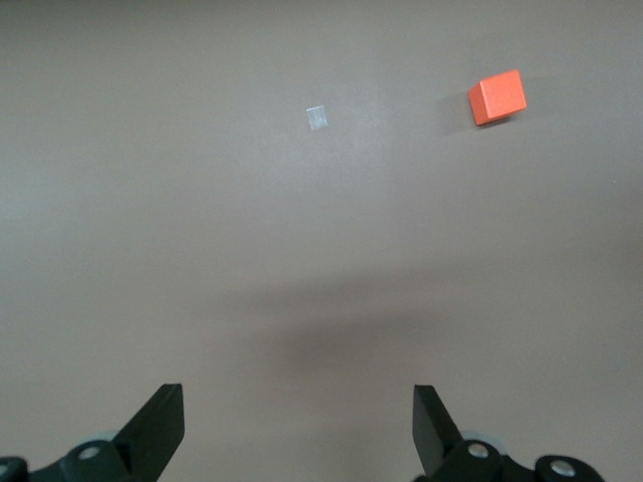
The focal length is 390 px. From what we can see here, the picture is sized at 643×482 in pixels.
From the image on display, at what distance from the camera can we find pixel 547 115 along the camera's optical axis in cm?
52.8

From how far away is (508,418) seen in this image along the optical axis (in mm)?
585

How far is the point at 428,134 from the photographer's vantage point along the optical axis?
0.538 m

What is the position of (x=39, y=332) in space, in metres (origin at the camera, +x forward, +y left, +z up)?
(0.600, 0.444, -0.136)

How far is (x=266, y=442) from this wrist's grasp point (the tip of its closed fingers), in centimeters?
51.3

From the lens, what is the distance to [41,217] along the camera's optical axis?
0.577 m

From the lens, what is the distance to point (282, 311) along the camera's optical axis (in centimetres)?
57.9

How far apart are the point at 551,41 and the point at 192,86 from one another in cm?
49.2

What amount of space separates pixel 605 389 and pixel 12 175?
934 millimetres

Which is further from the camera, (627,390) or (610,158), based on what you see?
(627,390)

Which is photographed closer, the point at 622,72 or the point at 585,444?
the point at 622,72

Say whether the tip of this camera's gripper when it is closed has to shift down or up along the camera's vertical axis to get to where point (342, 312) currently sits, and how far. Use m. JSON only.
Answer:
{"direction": "down", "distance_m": 0.037}

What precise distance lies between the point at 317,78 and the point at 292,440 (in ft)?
1.773

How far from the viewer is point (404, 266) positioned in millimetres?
563

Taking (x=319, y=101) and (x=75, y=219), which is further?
(x=75, y=219)

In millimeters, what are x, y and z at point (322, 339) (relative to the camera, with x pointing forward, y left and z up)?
(582, 4, -141)

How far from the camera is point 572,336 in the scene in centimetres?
56.5

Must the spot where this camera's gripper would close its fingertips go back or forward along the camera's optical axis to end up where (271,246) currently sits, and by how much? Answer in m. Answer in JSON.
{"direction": "forward", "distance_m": 0.403}

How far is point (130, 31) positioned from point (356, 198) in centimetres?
39.2

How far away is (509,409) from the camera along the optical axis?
0.583 m

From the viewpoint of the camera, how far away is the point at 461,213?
1.805ft

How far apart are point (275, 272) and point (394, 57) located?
0.342 m

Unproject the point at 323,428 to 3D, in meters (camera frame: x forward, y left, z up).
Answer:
(0.600, 0.003, -0.283)

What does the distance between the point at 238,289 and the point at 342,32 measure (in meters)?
0.390

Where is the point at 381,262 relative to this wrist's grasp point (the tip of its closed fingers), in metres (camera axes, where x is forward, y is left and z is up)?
(0.400, -0.092, 0.038)
